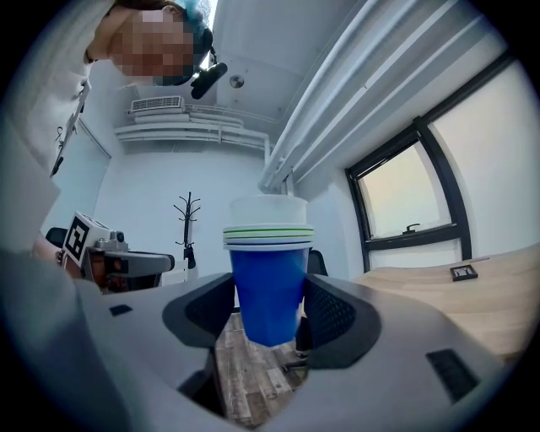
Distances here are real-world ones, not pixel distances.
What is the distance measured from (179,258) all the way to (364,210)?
2.388 meters

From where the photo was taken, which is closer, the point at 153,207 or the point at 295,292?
the point at 295,292

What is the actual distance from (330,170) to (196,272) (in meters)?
2.166

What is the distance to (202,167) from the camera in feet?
6.499

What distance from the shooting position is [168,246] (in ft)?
4.775

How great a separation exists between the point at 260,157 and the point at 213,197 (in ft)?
4.054

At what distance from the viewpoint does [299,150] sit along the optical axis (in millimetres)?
1349

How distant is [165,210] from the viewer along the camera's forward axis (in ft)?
5.157

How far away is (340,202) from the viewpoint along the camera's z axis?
1.200 metres

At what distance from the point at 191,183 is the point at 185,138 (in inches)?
31.94

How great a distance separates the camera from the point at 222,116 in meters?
1.788

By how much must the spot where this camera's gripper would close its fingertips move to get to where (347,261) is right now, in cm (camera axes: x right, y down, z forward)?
(73.2, 45.1, 91.7)

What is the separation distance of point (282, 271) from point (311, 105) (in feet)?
3.881

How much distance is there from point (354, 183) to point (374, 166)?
289 mm

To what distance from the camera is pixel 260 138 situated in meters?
2.115

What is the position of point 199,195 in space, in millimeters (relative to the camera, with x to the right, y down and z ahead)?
(-1096, -201, 1822)

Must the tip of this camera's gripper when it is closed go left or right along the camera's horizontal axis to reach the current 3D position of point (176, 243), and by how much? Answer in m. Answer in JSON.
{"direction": "left", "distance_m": 1.286}

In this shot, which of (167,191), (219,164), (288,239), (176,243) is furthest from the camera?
(219,164)

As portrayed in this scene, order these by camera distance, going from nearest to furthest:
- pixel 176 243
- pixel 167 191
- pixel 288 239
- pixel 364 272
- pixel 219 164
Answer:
pixel 288 239
pixel 364 272
pixel 176 243
pixel 167 191
pixel 219 164

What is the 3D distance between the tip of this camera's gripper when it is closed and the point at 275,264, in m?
0.044

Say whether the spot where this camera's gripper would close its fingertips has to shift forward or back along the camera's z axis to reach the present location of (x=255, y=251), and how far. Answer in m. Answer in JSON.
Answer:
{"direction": "back", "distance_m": 0.037}

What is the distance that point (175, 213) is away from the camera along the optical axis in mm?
1612

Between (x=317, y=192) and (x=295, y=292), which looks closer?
(x=295, y=292)

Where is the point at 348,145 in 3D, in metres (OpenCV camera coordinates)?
(0.776, -0.621, 1.061)

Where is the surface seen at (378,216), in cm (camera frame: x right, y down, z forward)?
(111.1, 8.4, 105.8)

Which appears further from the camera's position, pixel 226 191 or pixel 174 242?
pixel 226 191

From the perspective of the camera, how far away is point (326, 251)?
1.317 m
